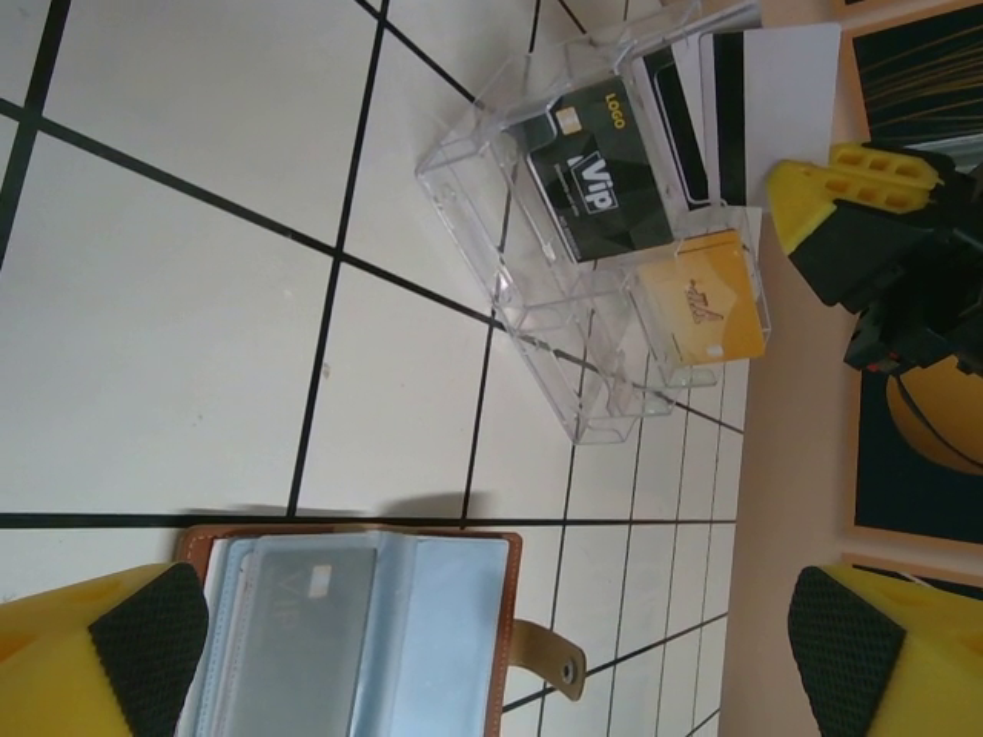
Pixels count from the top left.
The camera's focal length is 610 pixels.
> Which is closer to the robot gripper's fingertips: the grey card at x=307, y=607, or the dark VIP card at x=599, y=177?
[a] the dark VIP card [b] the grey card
[b]
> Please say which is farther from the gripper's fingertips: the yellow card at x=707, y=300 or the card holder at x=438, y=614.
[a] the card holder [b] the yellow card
[b]
